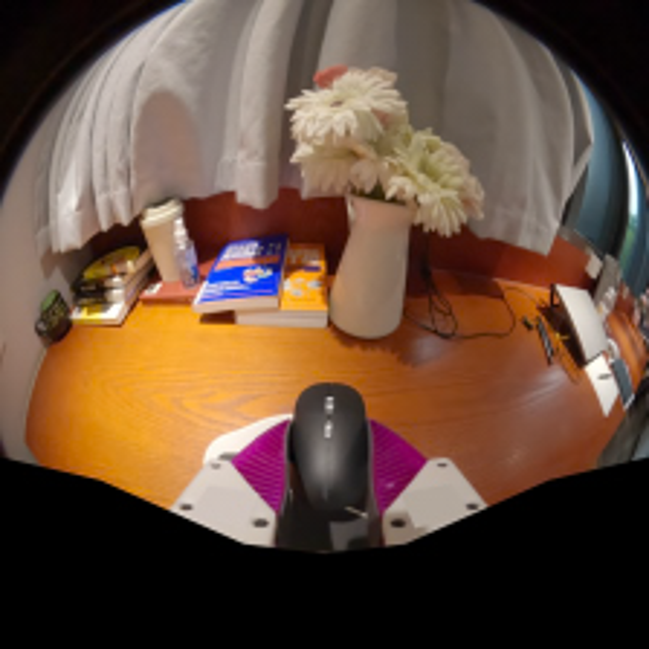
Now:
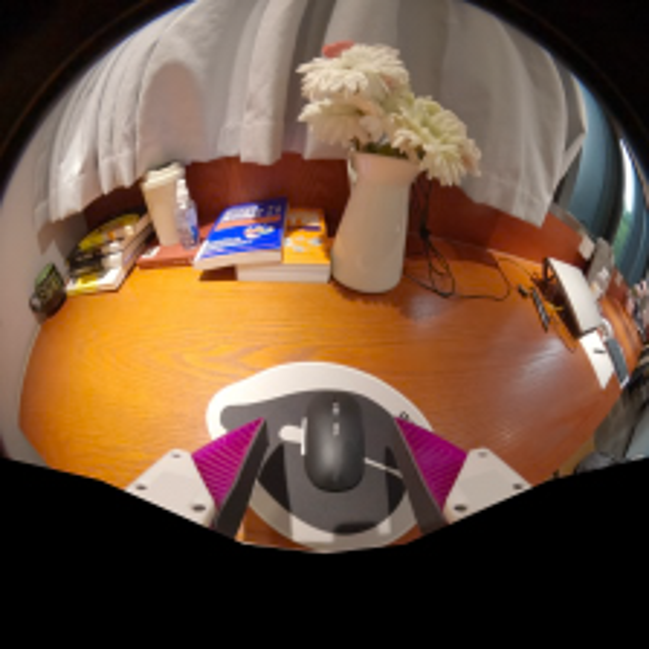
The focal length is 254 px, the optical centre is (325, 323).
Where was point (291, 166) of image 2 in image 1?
[290, 202]
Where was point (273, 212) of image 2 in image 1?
[273, 251]
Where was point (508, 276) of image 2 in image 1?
[514, 308]
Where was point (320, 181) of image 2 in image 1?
[320, 217]
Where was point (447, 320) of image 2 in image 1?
[447, 364]
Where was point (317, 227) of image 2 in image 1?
[317, 267]
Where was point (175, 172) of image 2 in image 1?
[173, 210]
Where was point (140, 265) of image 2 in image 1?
[143, 300]
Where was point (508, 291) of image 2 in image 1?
[513, 324]
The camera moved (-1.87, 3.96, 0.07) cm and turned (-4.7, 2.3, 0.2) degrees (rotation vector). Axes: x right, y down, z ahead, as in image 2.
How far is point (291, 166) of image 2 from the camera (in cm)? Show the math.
Match in image 1: (290, 202)
Lens distortion: too large to triangulate
Depth by eye ≈ 44.9 cm
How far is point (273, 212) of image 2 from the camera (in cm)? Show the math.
Match in image 1: (273, 251)
Lens distortion: too large to triangulate
Depth by eye ≈ 45.0 cm
